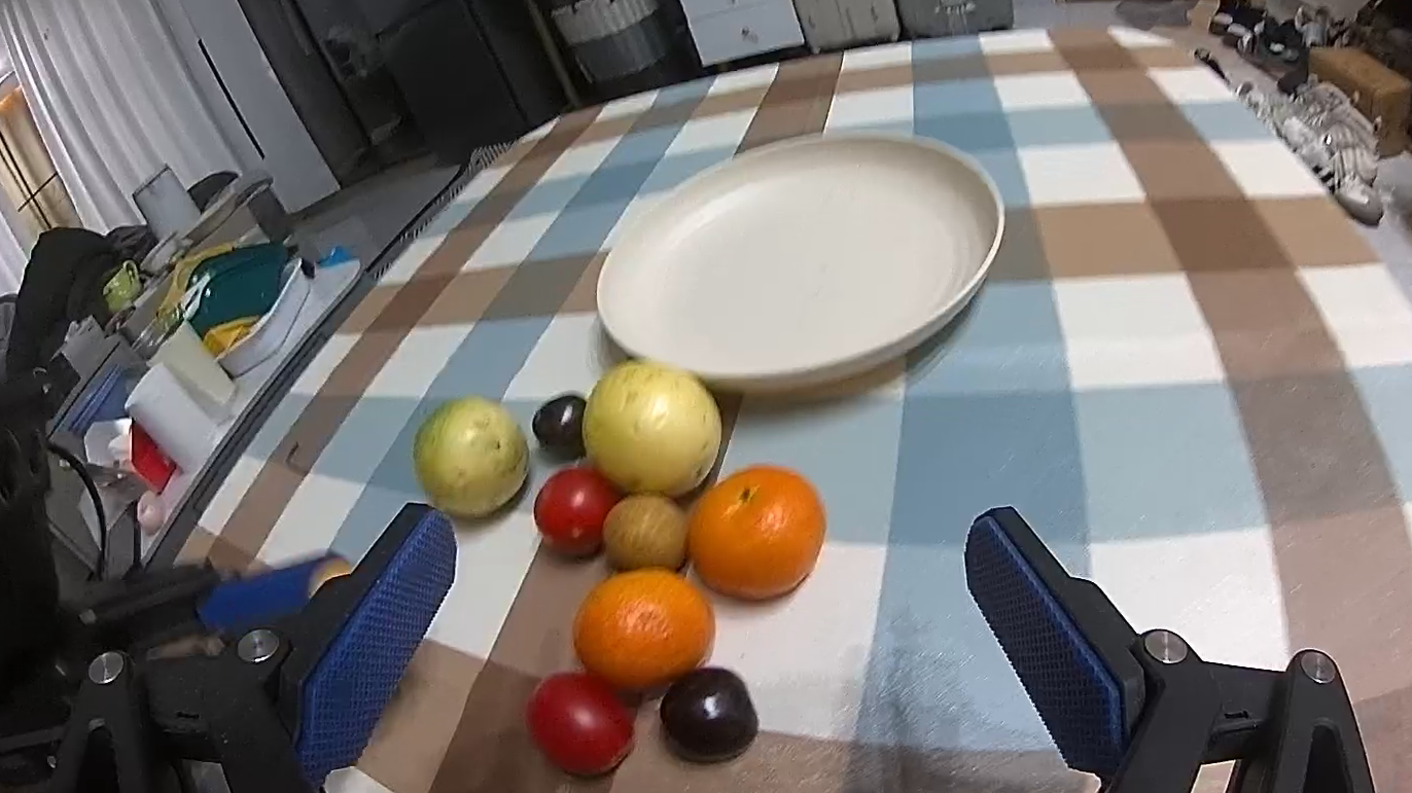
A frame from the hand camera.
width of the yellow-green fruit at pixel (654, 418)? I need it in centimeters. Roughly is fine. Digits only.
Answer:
5
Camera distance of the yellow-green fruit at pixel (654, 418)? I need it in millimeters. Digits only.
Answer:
207
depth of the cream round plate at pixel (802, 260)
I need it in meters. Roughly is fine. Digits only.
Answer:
0.31
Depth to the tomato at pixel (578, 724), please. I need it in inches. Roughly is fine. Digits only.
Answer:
6
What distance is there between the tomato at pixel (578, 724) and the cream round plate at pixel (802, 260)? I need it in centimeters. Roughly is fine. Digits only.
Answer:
23
